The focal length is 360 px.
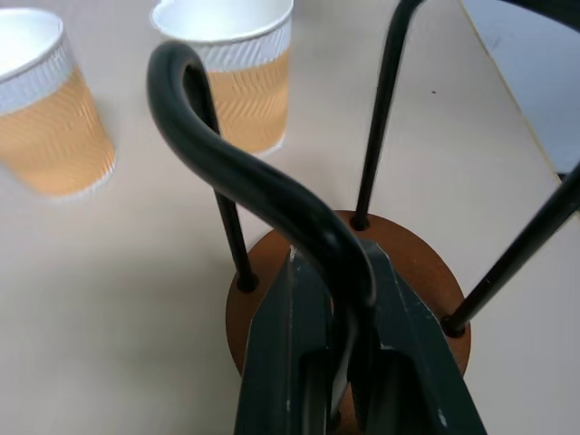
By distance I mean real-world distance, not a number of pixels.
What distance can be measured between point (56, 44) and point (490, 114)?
0.880ft

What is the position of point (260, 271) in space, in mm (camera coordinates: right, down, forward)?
(-14, 25, 173)

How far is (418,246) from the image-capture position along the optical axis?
0.584 ft

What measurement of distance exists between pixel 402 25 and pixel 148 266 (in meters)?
0.159

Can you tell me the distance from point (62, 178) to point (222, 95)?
0.108 metres

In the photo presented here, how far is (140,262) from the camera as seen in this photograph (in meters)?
0.189

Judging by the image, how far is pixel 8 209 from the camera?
0.218 metres

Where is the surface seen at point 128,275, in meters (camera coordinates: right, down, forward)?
(-0.084, 0.030, 0.185)

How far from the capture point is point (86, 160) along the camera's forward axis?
21.3cm

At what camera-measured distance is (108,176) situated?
0.231 metres

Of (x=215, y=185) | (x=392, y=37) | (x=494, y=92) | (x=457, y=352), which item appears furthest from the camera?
(x=494, y=92)

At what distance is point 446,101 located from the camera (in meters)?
0.262

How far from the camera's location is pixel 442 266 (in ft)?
0.562

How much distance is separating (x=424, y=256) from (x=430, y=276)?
1.1cm

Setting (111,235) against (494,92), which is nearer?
(111,235)

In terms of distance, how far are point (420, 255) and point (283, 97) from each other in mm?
122

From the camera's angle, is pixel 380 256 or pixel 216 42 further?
pixel 216 42

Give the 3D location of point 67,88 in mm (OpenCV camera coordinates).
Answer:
(-115, -68, 183)

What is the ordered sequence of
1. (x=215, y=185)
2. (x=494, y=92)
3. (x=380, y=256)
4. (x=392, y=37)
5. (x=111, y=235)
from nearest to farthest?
1. (x=215, y=185)
2. (x=380, y=256)
3. (x=392, y=37)
4. (x=111, y=235)
5. (x=494, y=92)

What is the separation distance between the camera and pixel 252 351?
0.203ft

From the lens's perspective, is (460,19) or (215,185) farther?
(460,19)

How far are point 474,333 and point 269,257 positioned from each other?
0.100 metres

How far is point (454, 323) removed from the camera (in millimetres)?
147
